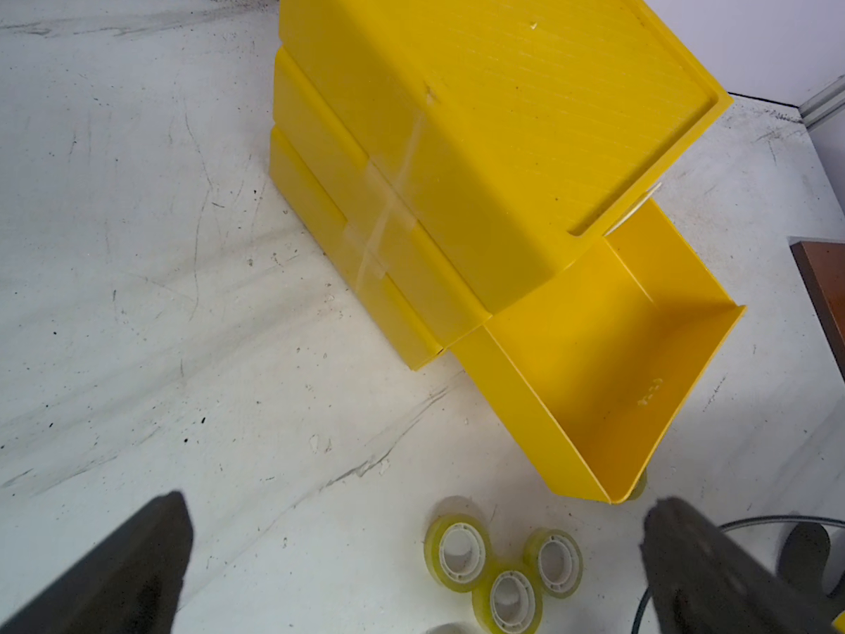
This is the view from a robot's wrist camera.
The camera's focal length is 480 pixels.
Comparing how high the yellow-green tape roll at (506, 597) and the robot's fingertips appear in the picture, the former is lower.
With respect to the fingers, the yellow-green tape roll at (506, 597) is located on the right.
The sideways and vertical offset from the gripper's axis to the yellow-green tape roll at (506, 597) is 63 millimetres to the right and 285 millimetres down.
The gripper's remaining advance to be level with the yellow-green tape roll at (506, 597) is 146 millimetres.
